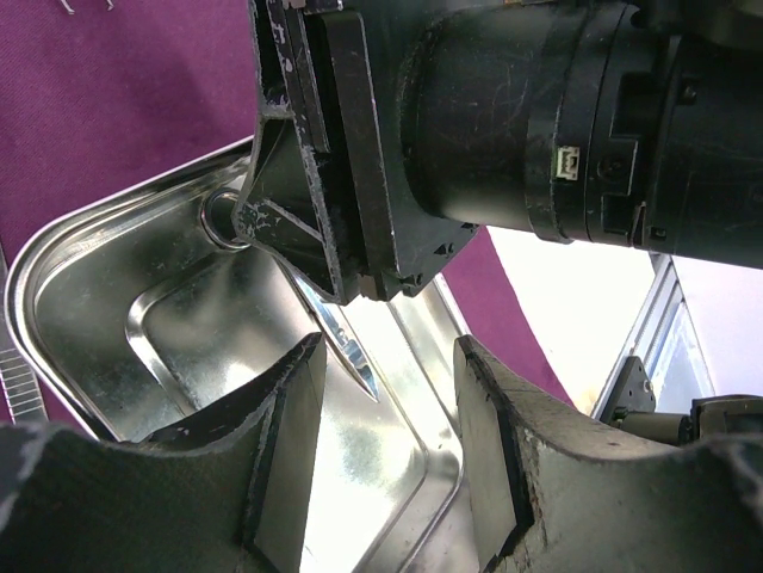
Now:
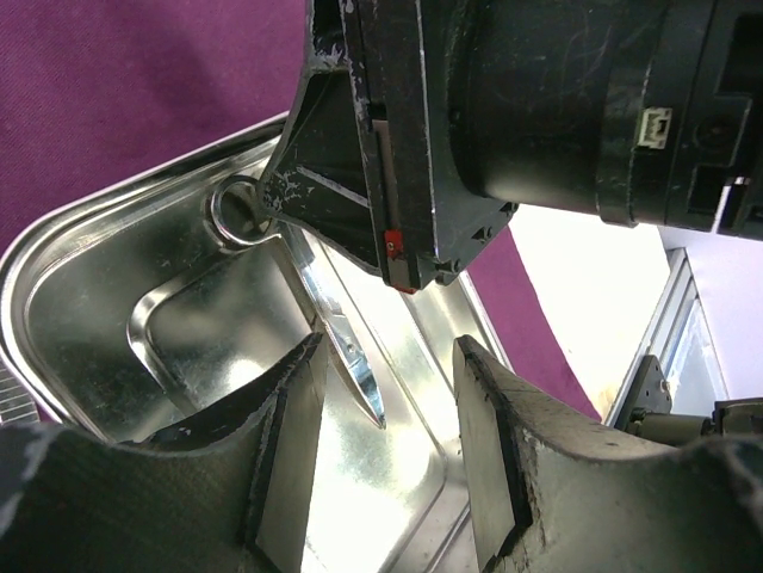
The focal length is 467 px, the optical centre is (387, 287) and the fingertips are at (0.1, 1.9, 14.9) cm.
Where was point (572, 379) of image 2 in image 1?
[553, 378]
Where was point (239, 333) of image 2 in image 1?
[228, 330]
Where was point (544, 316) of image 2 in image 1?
[524, 317]
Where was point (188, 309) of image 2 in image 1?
[182, 308]
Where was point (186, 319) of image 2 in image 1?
[180, 317]
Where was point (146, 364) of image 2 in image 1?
[142, 358]
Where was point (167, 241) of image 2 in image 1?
[162, 245]
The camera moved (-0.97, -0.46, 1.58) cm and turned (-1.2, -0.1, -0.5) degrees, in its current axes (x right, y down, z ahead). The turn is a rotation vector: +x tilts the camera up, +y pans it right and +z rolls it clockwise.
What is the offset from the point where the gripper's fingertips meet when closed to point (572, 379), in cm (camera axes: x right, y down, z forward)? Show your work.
Match in image 1: (553, 378)
Lens distortion: small, but the parallax is too slight for a reliable depth
Estimated depth ≈ 36.2 cm
Right of the camera ≈ 14.5 cm
Down from the camera ≈ 7.2 cm
Offset = (right, down, depth) − fingertips = (14.5, 7.2, 36.2) − (0.1, 1.9, 14.9) = (14.4, 5.3, 21.3) cm
Between the fingers? no
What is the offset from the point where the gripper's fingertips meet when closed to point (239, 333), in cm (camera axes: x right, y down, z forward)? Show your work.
Match in image 1: (228, 330)
Lens distortion: small
Corrected for the turn = (228, 330) rotated by (1.2, 0.1, 0.5) degrees = (229, 319)
Disparity in y = 319 − 333 = -14 px
Pixels from centre = 319 − 287 = 32 px
Depth = (focal length × move down − pixels from centre × move ahead) / disparity = (467 × (-0.46) − 32 × 1.58) / (-14) = (-214.82 − 50.56) / (-14) = -265.38 / (-14) = 19.0 cm
Right of the camera = (x − centre x) × depth / focal length = (239 − 387) × 19.0 / 467 = -6.0 cm
Down from the camera = (y − centre y) × depth / focal length = (333 − 287) × 19.0 / 467 = 1.9 cm
Offset = (right, down, depth) − fingertips = (-6.0, 1.9, 19.0) − (0.1, 1.9, 14.9) = (-6.1, 0.0, 4.1) cm
Between the fingers? no
